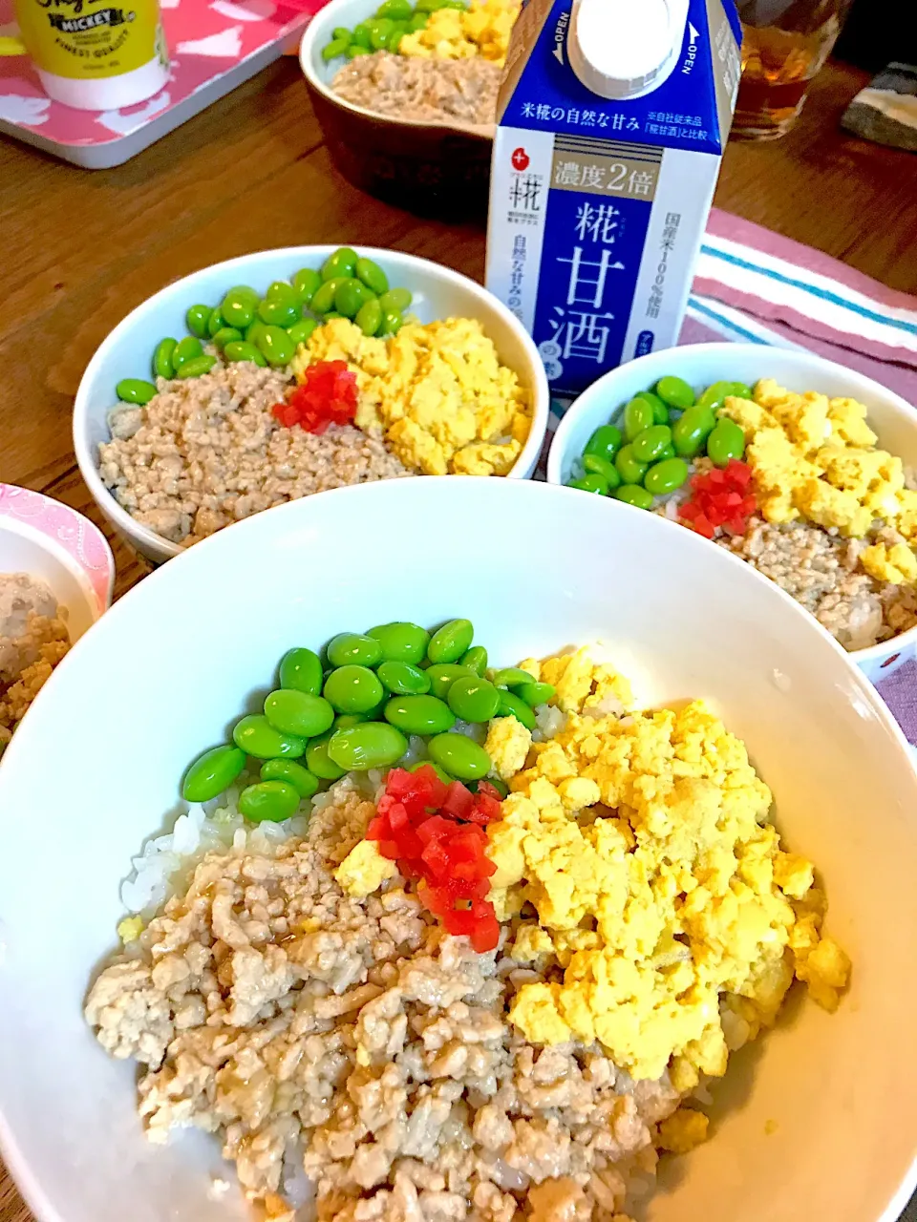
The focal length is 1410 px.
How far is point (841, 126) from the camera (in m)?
0.483
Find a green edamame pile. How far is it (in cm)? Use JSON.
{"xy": [368, 715], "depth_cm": 31.5}
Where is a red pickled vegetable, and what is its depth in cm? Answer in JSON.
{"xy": [441, 848], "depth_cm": 28.1}
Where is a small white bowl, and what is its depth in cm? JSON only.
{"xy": [261, 271], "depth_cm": 38.6}
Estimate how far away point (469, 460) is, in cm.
34.2
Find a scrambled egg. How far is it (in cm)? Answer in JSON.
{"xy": [649, 885], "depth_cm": 28.4}
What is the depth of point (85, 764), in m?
0.274
